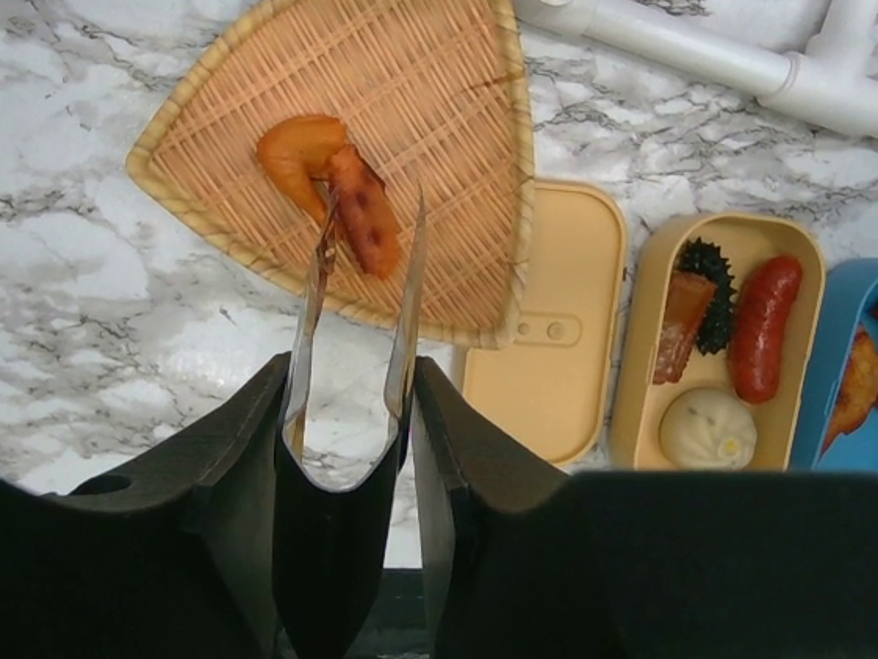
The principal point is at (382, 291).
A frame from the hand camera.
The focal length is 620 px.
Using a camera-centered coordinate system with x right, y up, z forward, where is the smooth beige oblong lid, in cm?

(10.1, -6.3, 39.6)

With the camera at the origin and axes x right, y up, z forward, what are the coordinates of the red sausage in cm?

(24.1, -0.5, 37.9)

